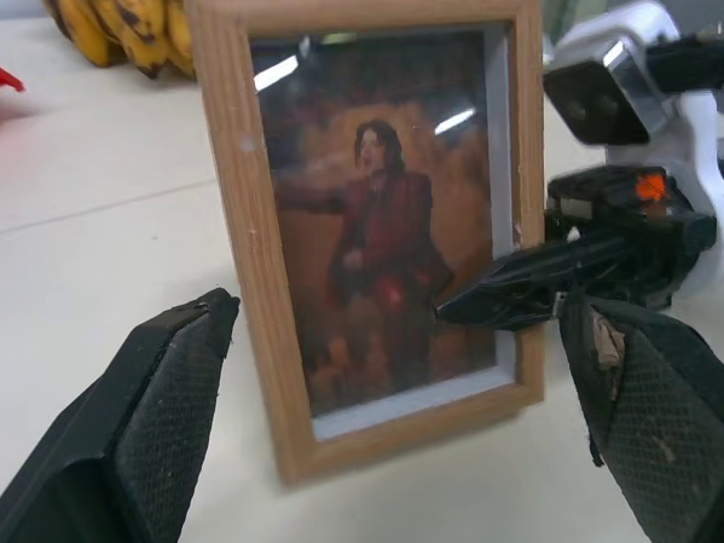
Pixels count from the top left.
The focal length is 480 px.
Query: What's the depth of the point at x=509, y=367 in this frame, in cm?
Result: 19.8 cm.
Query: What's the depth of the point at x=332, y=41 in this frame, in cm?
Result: 14.6 cm.
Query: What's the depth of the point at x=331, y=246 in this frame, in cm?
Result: 16.3 cm.
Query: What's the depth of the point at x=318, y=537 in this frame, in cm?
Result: 16.6 cm.
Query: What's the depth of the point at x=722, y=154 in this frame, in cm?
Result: 19.3 cm.
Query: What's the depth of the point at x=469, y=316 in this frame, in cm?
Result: 17.2 cm.
